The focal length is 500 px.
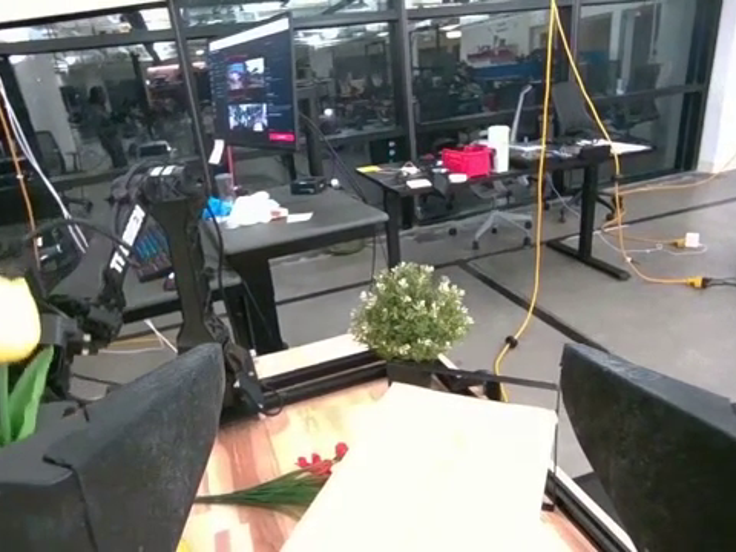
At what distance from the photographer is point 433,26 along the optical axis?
11.902 feet

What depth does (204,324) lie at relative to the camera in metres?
0.743

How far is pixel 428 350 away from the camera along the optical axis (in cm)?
73.9

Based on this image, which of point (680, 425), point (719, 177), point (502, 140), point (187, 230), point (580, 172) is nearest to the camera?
point (680, 425)

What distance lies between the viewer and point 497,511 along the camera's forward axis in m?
0.437

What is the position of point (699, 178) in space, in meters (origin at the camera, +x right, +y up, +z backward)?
(3.265, 0.959, -4.930)

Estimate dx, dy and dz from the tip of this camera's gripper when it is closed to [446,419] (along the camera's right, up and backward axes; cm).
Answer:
(8.1, -14.2, -44.7)

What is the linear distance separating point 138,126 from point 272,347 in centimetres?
273.8

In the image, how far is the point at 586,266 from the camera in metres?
3.289

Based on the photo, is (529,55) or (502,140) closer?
(502,140)

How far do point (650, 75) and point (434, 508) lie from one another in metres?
5.393

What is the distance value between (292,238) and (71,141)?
2805mm

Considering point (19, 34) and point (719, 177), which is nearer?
point (19, 34)

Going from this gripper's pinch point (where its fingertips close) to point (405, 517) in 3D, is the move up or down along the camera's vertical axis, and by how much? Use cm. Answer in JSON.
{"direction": "down", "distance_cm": 19.6}

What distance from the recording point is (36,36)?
2933 millimetres

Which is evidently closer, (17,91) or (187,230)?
(187,230)

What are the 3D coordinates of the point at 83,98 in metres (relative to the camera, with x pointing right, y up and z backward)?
(-1.882, 1.170, -3.185)

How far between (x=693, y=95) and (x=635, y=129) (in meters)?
0.672

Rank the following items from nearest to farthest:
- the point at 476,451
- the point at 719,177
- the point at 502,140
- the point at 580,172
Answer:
the point at 476,451 → the point at 502,140 → the point at 580,172 → the point at 719,177

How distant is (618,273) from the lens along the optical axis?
3.071m

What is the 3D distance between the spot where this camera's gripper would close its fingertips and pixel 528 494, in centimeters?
41.0

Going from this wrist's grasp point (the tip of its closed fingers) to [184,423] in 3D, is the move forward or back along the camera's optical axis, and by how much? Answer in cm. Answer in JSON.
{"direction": "back", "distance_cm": 2.5}

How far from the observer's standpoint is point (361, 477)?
48.8 cm

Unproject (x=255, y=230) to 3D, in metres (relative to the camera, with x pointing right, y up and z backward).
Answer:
(-0.301, 0.120, -1.309)

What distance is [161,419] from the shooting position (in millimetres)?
76

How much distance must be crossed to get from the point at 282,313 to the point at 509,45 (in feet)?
9.012

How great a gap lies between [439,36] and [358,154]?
1066 mm
